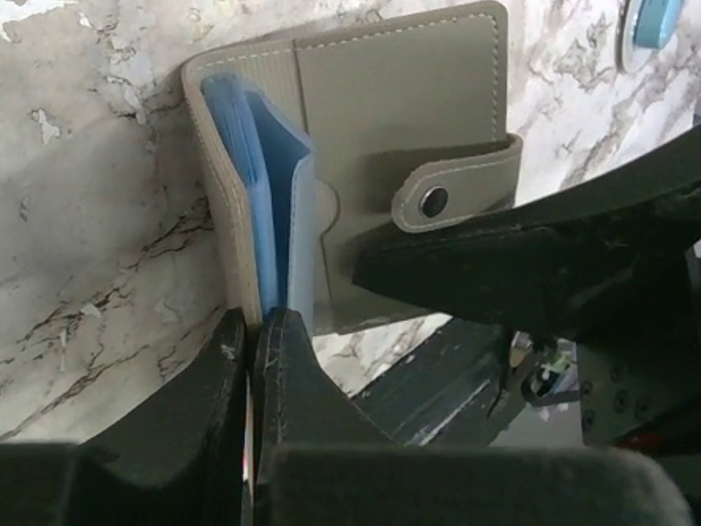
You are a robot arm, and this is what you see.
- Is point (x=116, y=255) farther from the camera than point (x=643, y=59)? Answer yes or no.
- No.
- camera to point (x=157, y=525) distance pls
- 4.8 cm.
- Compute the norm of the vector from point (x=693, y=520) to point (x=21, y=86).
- 15.8 cm.
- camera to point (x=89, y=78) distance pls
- 15.3 cm.
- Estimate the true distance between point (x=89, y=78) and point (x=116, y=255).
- 4.7 cm.
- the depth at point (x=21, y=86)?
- 14.0 cm.
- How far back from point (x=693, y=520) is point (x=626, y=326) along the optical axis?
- 7.6 cm.
